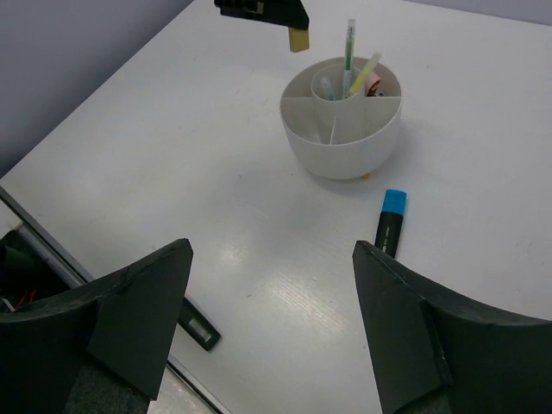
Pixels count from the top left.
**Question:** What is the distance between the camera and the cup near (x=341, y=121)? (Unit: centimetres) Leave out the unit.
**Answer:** 40.1

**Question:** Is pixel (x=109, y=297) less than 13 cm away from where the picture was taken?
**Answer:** yes

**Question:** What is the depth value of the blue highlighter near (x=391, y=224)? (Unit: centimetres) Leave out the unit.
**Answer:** 40.2

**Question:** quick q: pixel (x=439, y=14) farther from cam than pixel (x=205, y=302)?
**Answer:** yes

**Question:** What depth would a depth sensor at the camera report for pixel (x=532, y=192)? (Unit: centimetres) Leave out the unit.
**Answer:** 39.7

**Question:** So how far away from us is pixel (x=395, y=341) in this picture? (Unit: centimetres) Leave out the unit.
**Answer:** 9.4

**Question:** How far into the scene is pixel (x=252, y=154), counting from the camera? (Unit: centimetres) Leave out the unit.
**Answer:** 51.9

